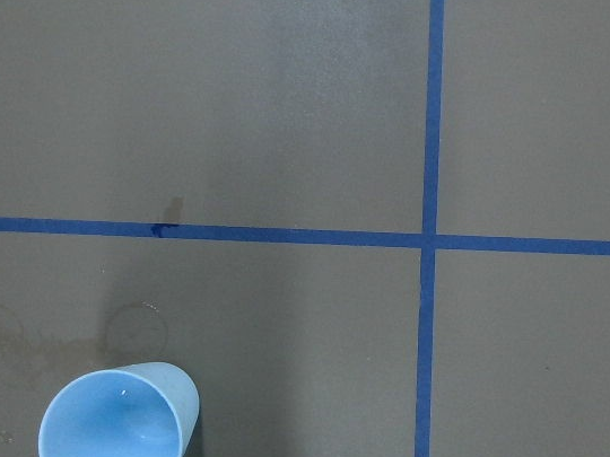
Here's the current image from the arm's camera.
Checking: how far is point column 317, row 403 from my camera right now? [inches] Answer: 13.9 in.
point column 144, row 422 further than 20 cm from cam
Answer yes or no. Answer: Yes.
